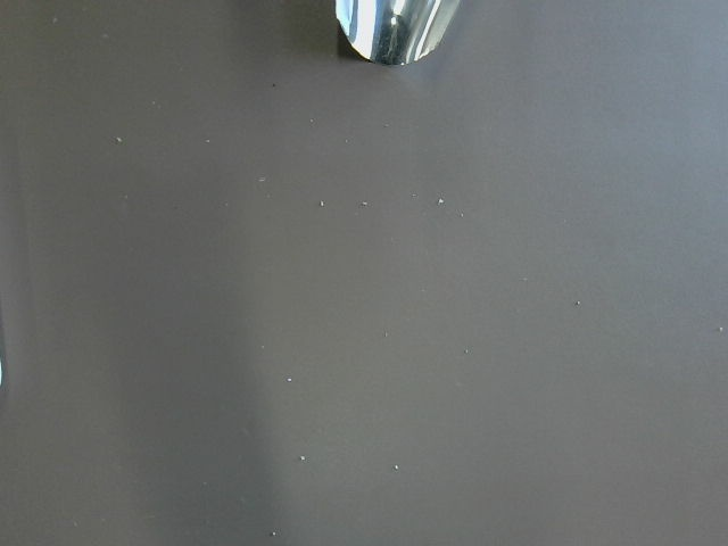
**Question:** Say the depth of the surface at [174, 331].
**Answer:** 13.9 in

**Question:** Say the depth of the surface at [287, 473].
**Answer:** 14.4 in

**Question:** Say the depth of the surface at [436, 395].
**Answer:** 14.5 in

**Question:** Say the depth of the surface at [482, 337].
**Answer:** 14.5 in

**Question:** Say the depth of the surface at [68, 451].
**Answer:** 14.0 in

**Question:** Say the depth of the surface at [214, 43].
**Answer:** 13.5 in

